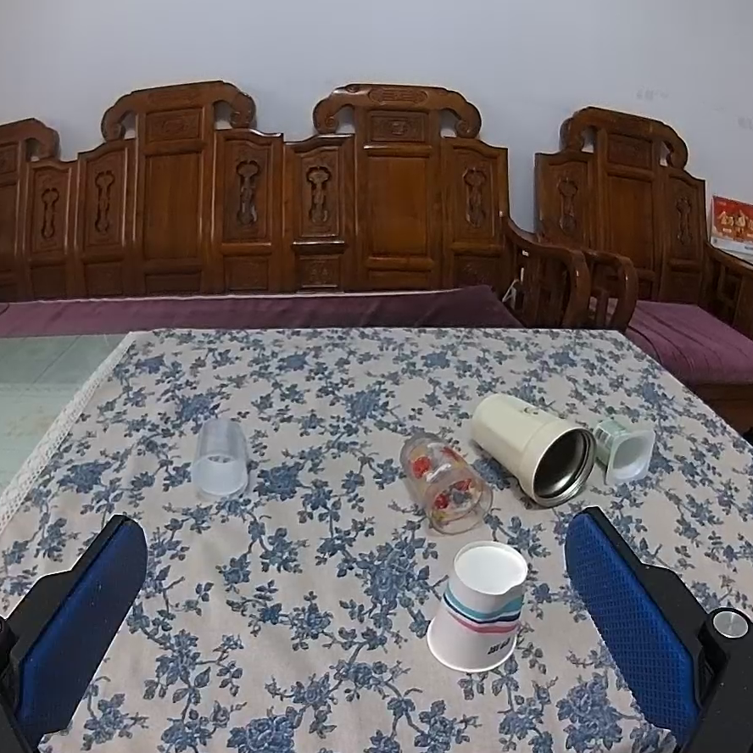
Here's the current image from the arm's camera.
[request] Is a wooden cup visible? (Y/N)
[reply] N
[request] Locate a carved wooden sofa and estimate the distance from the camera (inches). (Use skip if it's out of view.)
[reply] x=275, y=234, 61 in
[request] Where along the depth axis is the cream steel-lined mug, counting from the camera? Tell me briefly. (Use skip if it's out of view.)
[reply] 20 in, roughly.
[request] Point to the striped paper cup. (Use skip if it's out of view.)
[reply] x=479, y=606
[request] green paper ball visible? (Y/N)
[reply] N
